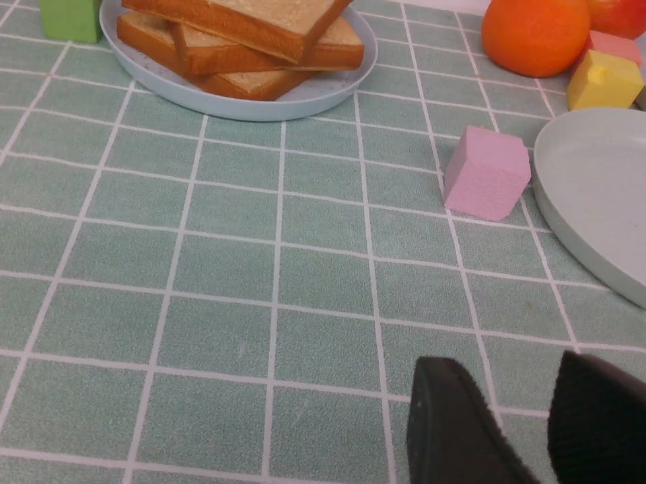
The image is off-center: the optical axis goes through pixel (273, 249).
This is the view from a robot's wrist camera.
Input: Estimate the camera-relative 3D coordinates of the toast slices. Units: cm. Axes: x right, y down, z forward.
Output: (-1.8, -12.2, 35.4)
